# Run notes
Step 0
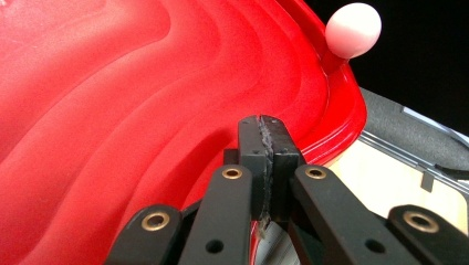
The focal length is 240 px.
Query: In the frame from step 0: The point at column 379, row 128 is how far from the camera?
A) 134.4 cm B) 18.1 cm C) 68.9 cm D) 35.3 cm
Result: A) 134.4 cm
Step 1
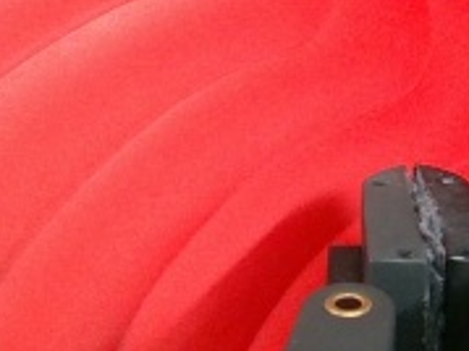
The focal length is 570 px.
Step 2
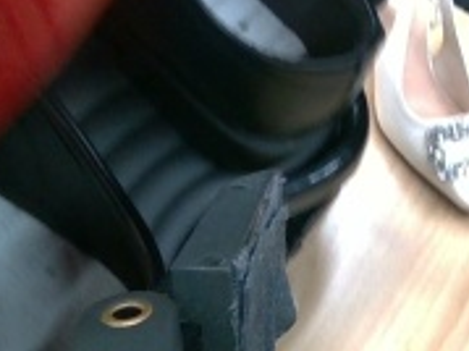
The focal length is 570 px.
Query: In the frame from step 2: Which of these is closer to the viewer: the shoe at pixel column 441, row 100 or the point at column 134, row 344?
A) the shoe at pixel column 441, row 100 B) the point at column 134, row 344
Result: B) the point at column 134, row 344
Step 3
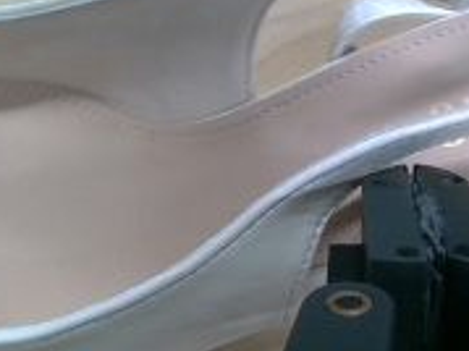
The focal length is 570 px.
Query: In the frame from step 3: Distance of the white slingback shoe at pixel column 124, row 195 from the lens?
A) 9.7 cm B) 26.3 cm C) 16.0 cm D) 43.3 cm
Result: C) 16.0 cm
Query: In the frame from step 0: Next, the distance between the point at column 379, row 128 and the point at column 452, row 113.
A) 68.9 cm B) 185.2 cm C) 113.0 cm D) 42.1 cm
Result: A) 68.9 cm
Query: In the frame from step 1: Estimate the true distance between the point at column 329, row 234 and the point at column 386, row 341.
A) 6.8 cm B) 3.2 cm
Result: A) 6.8 cm
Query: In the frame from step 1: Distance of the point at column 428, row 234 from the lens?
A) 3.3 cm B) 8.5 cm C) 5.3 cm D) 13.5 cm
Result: B) 8.5 cm
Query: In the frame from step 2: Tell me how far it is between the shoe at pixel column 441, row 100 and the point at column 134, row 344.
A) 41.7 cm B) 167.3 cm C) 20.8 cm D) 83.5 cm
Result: A) 41.7 cm
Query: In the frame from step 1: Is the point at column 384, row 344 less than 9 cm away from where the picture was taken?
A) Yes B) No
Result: A) Yes
